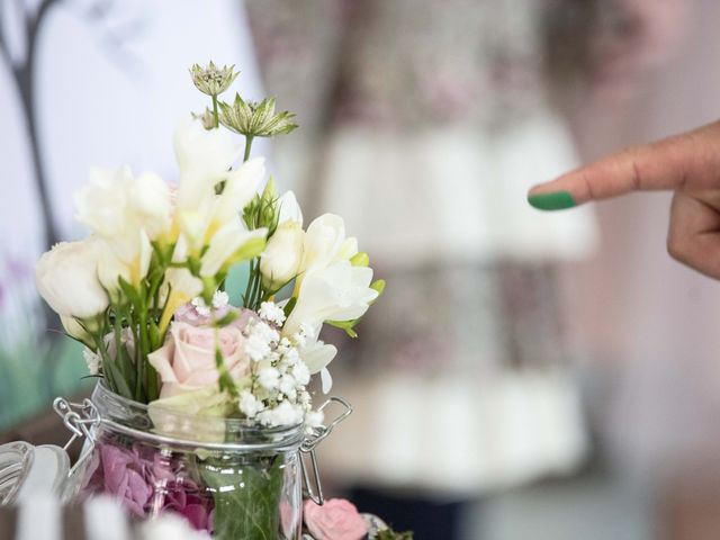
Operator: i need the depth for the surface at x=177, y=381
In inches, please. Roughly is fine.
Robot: About 24 inches
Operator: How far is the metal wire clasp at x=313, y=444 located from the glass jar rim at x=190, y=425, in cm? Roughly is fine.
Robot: About 9 centimeters
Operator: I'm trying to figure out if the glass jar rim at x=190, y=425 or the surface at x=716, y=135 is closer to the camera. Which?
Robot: The glass jar rim at x=190, y=425
